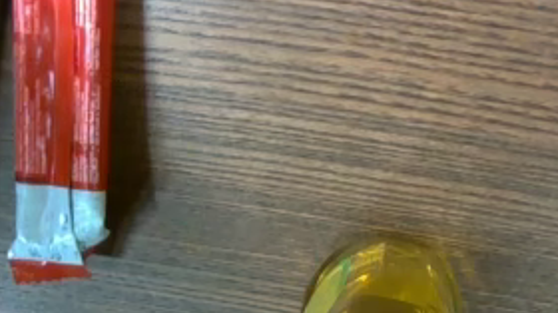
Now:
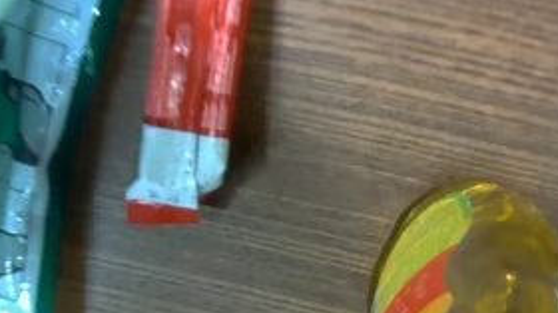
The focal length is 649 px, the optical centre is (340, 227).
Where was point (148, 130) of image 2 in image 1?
[20, 187]
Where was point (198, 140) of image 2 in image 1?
[71, 195]
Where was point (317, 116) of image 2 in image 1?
[202, 155]
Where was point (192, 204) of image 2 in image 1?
[76, 260]
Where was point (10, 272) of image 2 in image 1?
out of view
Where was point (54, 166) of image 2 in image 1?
out of view
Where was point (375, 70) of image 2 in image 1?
[257, 103]
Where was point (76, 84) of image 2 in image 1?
out of view
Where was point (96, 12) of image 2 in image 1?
out of view
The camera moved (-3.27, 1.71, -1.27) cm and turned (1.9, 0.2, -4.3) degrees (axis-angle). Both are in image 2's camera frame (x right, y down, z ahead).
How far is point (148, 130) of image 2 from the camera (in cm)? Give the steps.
Match in image 1: (20, 187)
Lens distortion: small
With the camera's turn undone = (20, 187) rotated by (-1.9, -0.2, 4.3) degrees = (21, 185)
Disparity in x = 21 - 148 = -127 px
Pixels from centre = 21 - 340 = -319 px
Depth = (focal length · move right - pixels from centre · move ahead) / disparity = (649 · (-3.27) - (-319) · (-1.27)) / (-127) = (-2122.23 - 405.13) / (-127) = -2527.36 / (-127) = 19.9 cm
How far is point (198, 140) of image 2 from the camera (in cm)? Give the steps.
Match in image 1: (71, 195)
Lens distortion: small
With the camera's turn undone = (71, 195) rotated by (-1.9, -0.2, 4.3) degrees = (71, 196)
Disparity in x = 71 - 198 = -127 px
Pixels from centre = 71 - 340 = -269 px
Depth = (focal length · move right - pixels from centre · move ahead) / disparity = (649 · (-3.27) - (-269) · (-1.27)) / (-127) = (-2122.23 - 341.63) / (-127) = -2463.86 / (-127) = 19.4 cm
